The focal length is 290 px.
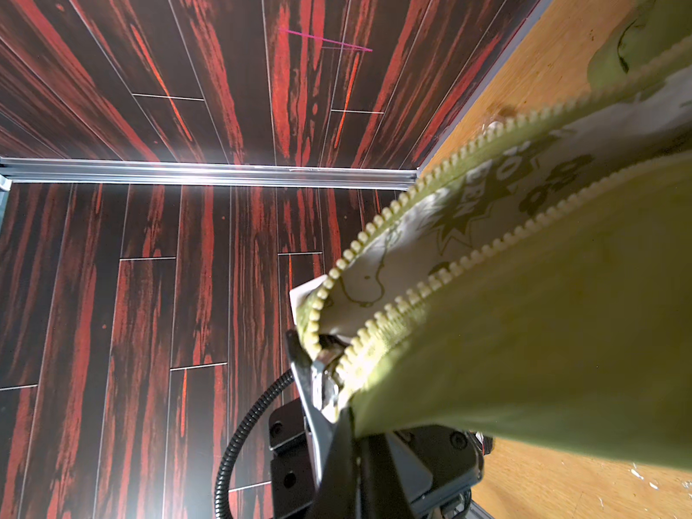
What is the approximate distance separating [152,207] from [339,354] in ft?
2.53

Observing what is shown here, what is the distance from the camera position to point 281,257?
731 millimetres

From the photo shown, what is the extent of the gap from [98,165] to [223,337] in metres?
0.46

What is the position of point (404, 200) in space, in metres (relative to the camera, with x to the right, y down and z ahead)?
(0.017, -0.016, 0.084)

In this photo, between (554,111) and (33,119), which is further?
(33,119)

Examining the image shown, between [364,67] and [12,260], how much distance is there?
792 millimetres

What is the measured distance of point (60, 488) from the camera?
0.55 meters

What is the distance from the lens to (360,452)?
73mm

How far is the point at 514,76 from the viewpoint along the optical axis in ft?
1.46

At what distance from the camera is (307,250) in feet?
2.46

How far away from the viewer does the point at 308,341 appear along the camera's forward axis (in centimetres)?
9.7

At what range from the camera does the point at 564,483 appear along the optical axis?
38.9cm

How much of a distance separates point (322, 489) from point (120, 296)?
752mm

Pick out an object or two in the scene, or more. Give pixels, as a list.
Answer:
- jacket (472, 215)

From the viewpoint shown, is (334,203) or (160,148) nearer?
(160,148)

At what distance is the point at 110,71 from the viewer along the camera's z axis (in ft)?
1.50

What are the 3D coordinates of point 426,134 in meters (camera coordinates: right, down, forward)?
(0.191, -0.276, 0.674)

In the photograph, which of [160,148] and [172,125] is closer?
[172,125]
